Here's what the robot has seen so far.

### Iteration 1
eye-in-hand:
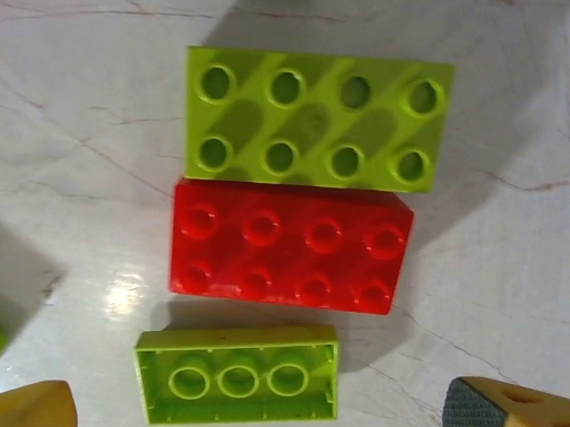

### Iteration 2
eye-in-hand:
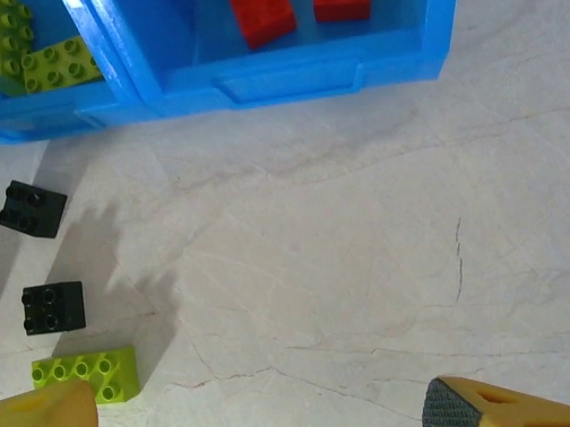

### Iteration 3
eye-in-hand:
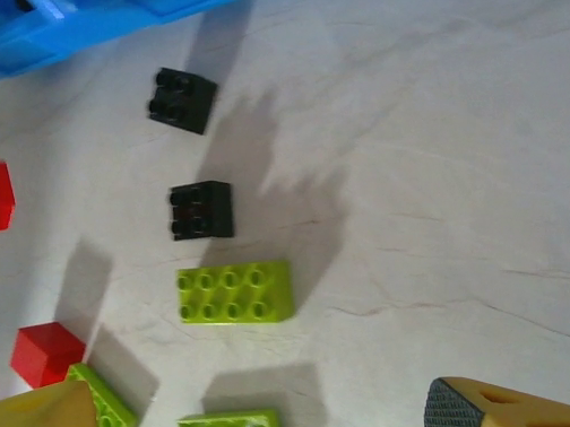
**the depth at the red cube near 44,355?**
28.6 centimeters

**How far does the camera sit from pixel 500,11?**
19.9 centimeters

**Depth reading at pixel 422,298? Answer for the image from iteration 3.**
20.7 centimeters

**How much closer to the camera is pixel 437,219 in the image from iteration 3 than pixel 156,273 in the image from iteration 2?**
7.4 centimeters

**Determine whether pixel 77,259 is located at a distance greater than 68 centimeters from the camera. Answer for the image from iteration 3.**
no

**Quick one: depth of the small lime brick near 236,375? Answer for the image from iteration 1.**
14.2 centimeters

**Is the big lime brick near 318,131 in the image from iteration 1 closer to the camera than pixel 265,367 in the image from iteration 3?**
yes

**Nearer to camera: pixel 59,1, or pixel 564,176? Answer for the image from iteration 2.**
pixel 564,176

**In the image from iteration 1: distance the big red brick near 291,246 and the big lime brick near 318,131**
3.0 centimeters

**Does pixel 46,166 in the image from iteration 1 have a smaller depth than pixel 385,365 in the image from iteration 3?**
yes

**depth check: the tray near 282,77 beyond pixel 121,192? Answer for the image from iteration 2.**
no

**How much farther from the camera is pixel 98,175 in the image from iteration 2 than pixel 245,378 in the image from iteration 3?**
4.6 centimeters

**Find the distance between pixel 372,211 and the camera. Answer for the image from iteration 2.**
26.2 centimeters

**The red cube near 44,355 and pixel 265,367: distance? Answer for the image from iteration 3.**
15.9 centimeters

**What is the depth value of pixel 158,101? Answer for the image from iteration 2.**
23.5 centimeters

